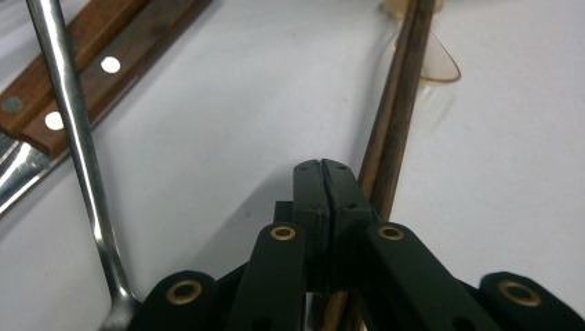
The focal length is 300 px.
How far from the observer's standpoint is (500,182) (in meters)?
0.127

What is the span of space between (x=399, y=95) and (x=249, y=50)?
0.227ft

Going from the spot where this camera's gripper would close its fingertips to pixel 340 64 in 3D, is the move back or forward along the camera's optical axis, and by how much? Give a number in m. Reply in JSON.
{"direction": "forward", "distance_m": 0.023}

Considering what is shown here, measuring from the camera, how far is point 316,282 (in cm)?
7.6

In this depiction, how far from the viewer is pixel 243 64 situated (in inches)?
5.10

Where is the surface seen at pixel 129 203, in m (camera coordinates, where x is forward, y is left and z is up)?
(0.105, 0.058, -0.013)

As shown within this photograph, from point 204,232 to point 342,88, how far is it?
0.271 ft

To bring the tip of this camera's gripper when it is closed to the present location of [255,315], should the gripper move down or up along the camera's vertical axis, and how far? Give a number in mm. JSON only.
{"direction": "down", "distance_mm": 17}

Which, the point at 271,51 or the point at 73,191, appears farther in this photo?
the point at 271,51

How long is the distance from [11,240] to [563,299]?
0.198 meters

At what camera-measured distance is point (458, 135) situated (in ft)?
0.433

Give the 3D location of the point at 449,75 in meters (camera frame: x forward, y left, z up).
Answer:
(0.142, -0.075, 0.043)

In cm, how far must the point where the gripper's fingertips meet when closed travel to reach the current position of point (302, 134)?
2.3

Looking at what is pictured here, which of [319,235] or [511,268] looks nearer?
[319,235]

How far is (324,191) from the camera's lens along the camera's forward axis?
0.085m

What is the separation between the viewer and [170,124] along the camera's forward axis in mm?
116

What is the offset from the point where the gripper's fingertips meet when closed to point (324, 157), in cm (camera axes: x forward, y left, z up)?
(0.7, -0.3, 1.0)

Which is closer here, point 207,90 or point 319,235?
point 319,235

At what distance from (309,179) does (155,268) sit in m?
0.060

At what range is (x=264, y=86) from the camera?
0.127m

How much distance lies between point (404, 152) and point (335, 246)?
0.222 feet

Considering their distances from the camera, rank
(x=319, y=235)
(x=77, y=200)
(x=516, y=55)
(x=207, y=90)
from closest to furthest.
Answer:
1. (x=319, y=235)
2. (x=77, y=200)
3. (x=207, y=90)
4. (x=516, y=55)

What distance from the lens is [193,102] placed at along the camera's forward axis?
0.395 ft

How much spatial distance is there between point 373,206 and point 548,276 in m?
0.081

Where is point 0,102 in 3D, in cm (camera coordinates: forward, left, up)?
(9.9, 9.7, 2.1)

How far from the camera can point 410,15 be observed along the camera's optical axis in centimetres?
14.4

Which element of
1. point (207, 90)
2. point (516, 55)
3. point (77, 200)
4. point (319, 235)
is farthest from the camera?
point (516, 55)
